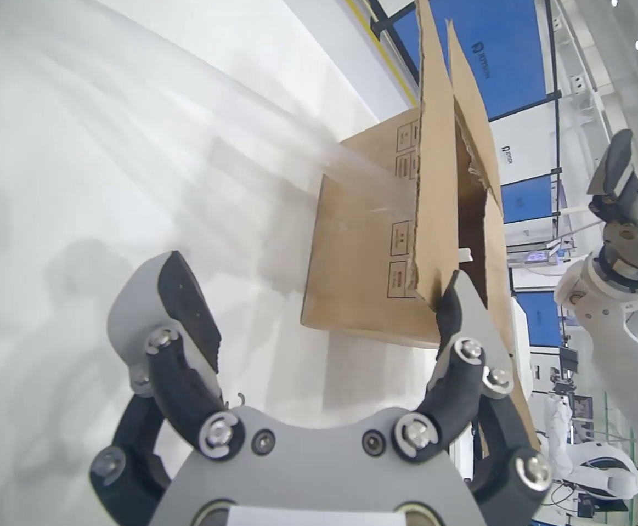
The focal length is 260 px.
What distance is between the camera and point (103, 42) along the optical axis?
0.170m

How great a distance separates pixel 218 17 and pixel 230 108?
94 millimetres

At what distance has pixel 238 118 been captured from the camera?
0.252 metres

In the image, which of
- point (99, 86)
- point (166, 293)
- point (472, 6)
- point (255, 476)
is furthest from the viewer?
point (472, 6)

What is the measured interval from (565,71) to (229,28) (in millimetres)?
7073

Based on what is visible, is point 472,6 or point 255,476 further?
point 472,6

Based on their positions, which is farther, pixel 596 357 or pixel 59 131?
pixel 596 357

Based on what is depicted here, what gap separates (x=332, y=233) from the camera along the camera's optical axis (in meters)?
0.292

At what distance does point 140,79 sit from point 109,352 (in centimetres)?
20.0

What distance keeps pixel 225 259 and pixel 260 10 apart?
11.51 inches

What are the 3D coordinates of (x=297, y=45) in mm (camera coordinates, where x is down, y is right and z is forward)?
(-281, -29, 323)

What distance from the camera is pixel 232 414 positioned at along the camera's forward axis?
0.063 metres

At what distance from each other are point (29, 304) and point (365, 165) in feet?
0.973

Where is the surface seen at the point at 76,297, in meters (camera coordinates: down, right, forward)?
(0.021, -0.148, 0.154)

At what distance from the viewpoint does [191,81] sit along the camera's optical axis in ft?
0.715

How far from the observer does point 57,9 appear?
14.8 centimetres

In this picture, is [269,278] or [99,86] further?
[269,278]

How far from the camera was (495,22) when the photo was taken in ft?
5.918

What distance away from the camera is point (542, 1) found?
1.598 m

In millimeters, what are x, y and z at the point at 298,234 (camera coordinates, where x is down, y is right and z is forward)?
(-33, -23, 299)

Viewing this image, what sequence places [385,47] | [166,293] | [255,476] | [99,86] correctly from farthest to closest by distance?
[385,47]
[99,86]
[166,293]
[255,476]

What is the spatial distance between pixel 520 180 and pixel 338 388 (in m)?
4.477

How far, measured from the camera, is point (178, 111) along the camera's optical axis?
0.209 meters
